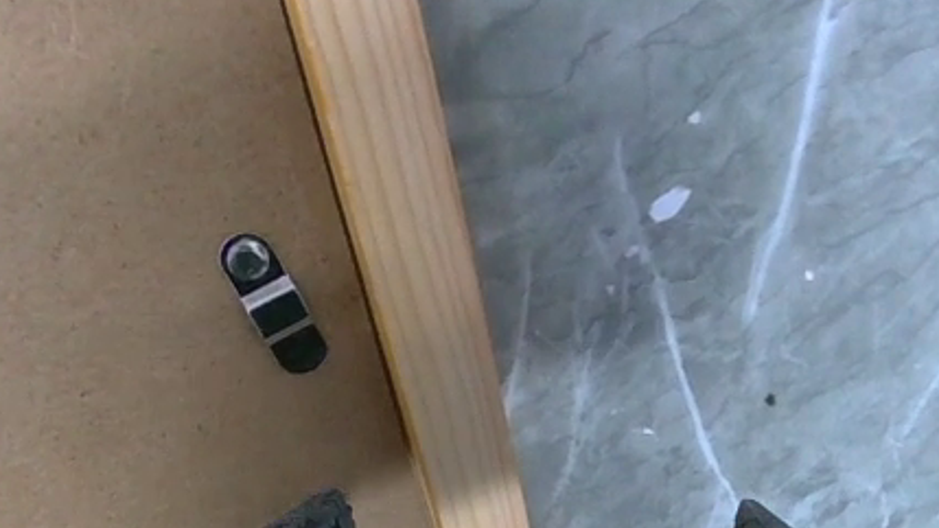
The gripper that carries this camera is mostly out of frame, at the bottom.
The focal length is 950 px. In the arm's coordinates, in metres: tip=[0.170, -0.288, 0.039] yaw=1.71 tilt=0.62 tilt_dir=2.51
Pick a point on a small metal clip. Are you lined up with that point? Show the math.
Small metal clip: at (274, 303)
Where the gripper would land if lowered vertically: (506, 473)
Gap right in the image ≈ -0.034 m
Gap up in the image ≈ 0.034 m
Image right, in the arm's axes = (cos(yaw), sin(yaw)) = (cos(1.71), sin(1.71)) = (-0.139, 0.990)
Image up, in the arm's axes = (-sin(yaw), cos(yaw)) = (-0.990, -0.139)
Move = gap right · image right + gap up · image up = -0.034 · (-0.139, 0.990) + 0.034 · (-0.990, -0.139) = (-0.029, -0.038) m
Target = tip + move = (0.170, -0.288) + (-0.029, -0.038) = (0.141, -0.326) m
Distance to move = √((-0.029)² + (-0.038)²) = 0.048 m
Lined up (within 0.02 m)? 0.048 ≥ 0.02, so no
